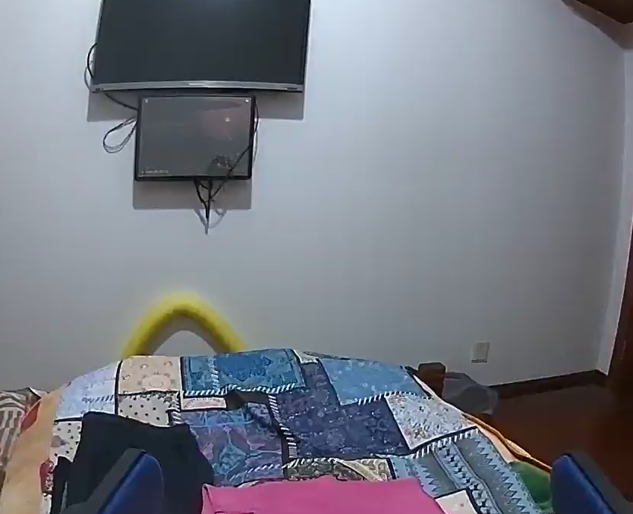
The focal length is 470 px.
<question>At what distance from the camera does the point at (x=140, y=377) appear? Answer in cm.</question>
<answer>87.5 centimeters.</answer>
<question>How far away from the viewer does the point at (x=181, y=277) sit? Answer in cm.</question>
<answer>That's 162.7 centimeters.</answer>
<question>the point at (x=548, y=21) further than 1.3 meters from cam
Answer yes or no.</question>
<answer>yes</answer>
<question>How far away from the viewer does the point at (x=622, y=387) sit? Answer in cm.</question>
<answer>Roughly 200.9 centimeters from the viewpoint.</answer>
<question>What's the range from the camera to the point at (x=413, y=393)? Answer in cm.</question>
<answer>That's 88.0 centimeters.</answer>
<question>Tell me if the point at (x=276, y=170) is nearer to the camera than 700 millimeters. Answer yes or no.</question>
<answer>no</answer>
